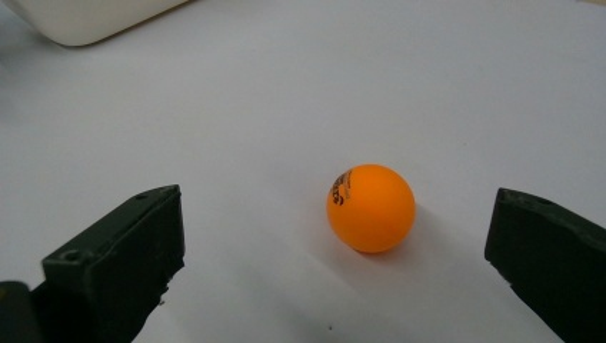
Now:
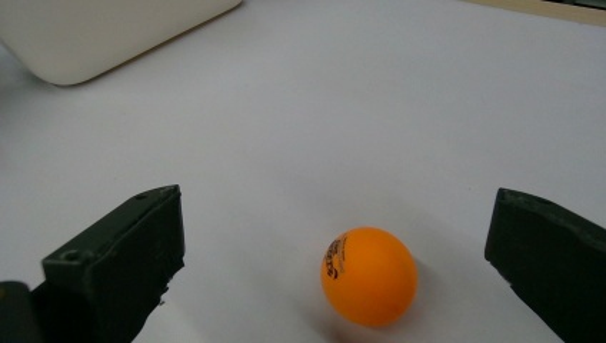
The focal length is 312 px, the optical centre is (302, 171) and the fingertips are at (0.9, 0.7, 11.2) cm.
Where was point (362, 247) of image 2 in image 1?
[366, 178]
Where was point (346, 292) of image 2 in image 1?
[351, 216]
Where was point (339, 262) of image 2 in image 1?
[345, 190]
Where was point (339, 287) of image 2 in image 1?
[344, 212]
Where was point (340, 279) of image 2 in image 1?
[346, 204]
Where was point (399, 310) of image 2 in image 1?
[398, 235]
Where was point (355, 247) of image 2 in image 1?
[359, 178]
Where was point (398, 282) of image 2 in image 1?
[398, 208]
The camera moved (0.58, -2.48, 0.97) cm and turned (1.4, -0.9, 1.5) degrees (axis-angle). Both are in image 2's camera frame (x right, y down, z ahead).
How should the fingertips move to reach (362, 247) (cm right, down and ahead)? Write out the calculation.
Same point in image 1: (366, 178)
Lens distortion: small
Corrected for the turn = (366, 178) rotated by (-1.4, 0.9, -1.5) degrees = (371, 184)
Disparity in y = 184 − 247 = -63 px
Pixels from centre = 184 − 171 = 13 px
Depth = (focal length × move down − pixels from centre × move ahead) / disparity = (312 × (-2.48) − 13 × 0.97) / (-63) = (-773.76 − 12.61) / (-63) = -786.37 / (-63) = 12.5 cm
Right of the camera = (x − centre x) × depth / focal length = (362 − 302) × 12.5 / 312 = 2.4 cm
Down from the camera = (y − centre y) × depth / focal length = (247 − 171) × 12.5 / 312 = 3.0 cm
From the fingertips = (right, down, depth) − fingertips = (2.4, 3.0, 12.5) − (0.9, 0.7, 11.2) = (1.5, 2.3, 1.3) cm
Between the fingers? no
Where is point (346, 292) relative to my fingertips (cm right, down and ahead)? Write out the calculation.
Same point in image 1: (351, 216)
Lens distortion: small
Corrected for the turn = (351, 216) rotated by (-1.4, 0.9, -1.5) degrees = (358, 223)
Disparity in y = 223 − 292 = -69 px
Pixels from centre = 223 − 171 = 52 px
Depth = (focal length × move down − pixels from centre × move ahead) / disparity = (312 × (-2.48) − 52 × 0.97) / (-69) = (-773.76 − 50.44) / (-69) = -824.2 / (-69) = 11.9 cm
Right of the camera = (x − centre x) × depth / focal length = (346 − 302) × 11.9 / 312 = 1.7 cm
Down from the camera = (y − centre y) × depth / focal length = (292 − 171) × 11.9 / 312 = 4.6 cm
From the fingertips = (right, down, depth) − fingertips = (1.7, 4.6, 11.9) − (0.9, 0.7, 11.2) = (0.8, 3.9, 0.7) cm
Between the fingers? no
